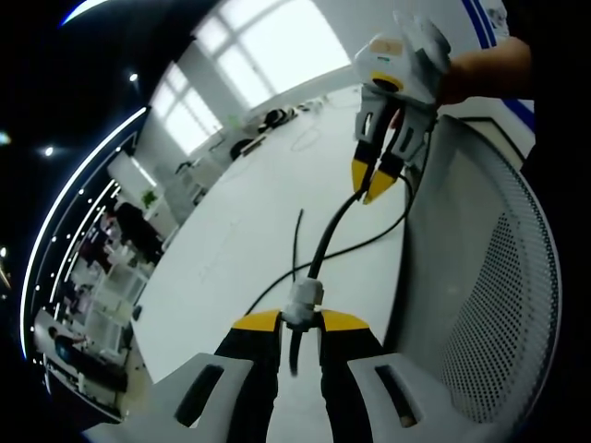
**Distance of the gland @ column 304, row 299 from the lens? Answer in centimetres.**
10.4 centimetres.

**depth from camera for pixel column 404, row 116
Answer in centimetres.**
15.7 centimetres.

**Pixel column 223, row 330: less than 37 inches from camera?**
Yes.

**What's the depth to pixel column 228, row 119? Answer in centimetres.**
259.1 centimetres.

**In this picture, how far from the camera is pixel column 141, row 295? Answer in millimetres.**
801 millimetres.

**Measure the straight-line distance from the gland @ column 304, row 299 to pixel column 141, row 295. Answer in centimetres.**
120.8 centimetres.

